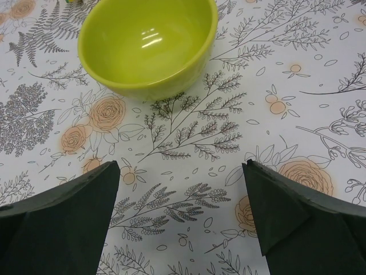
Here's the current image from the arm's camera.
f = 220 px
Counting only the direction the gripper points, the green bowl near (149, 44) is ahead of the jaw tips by 0.118 m.
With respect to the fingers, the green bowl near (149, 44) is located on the left.
